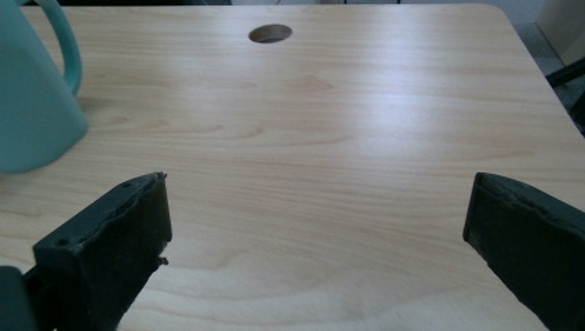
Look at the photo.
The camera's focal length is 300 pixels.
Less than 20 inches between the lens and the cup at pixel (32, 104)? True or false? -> True
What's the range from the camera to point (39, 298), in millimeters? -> 52
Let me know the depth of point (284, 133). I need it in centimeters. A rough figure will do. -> 22
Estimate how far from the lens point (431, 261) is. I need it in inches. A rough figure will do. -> 6
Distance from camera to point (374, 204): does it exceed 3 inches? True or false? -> True
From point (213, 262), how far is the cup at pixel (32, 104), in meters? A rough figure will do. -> 0.16
